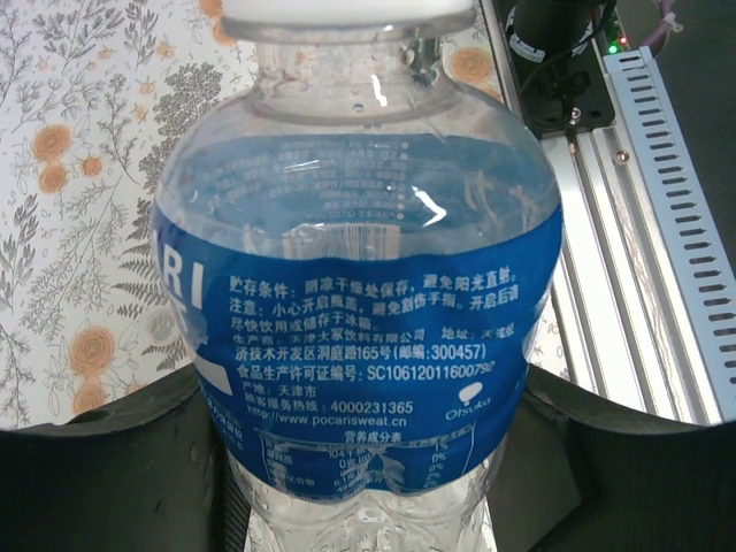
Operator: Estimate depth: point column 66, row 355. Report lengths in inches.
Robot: The camera is separated from point column 66, row 355 by 14.6 in.
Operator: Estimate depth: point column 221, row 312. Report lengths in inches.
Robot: The camera is separated from point column 221, row 312 by 2.2 in.
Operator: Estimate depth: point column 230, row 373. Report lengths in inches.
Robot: The camera is separated from point column 230, row 373 by 2.4 in.
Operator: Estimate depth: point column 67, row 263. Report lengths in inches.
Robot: The camera is separated from point column 67, row 263 by 15.5 in.
